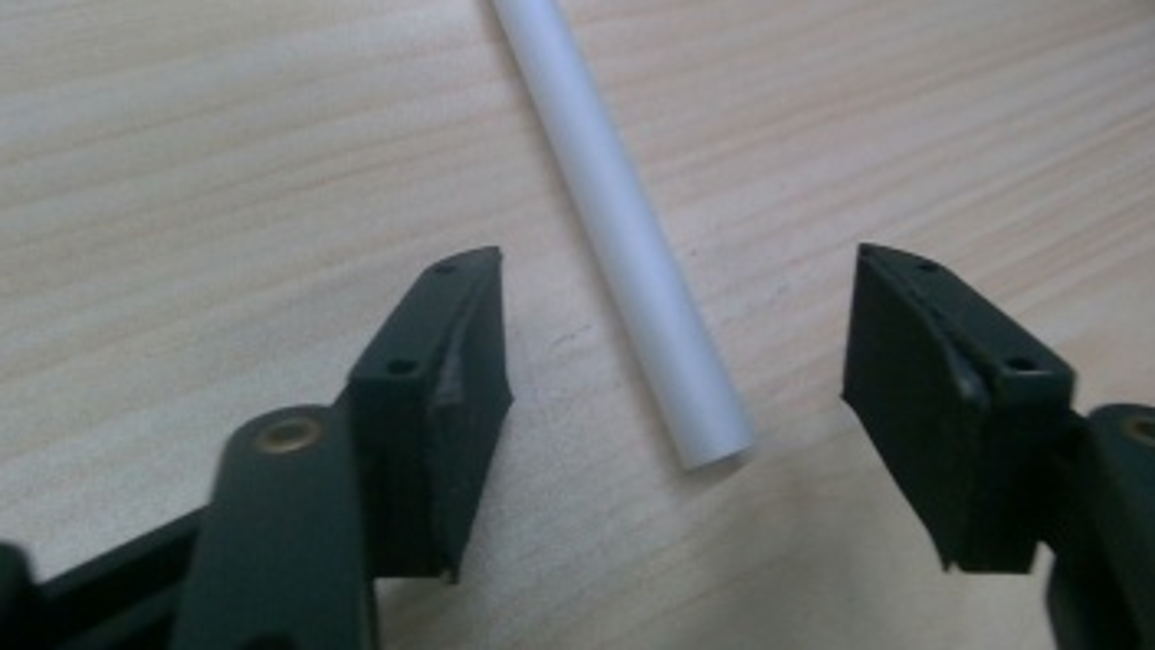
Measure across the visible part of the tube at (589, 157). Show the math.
True size ~ 1.1 cm
Opposite edges: (563, 169), (620, 144)
Apparent size = sqrt((620 - 563)**2 + (169 - 144)**2) = 62 px
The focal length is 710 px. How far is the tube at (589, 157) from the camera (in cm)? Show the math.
Distance from the camera = focal length * true size / apparent size = 710 * 1.1 / 62 = 12.6 cm
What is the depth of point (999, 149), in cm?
16.1
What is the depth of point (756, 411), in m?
0.12
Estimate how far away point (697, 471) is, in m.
0.11
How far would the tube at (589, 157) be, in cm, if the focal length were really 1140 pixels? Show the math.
Distance from the camera = focal length * true size / apparent size = 1140 * 1.1 / 62 = 20.2 cm
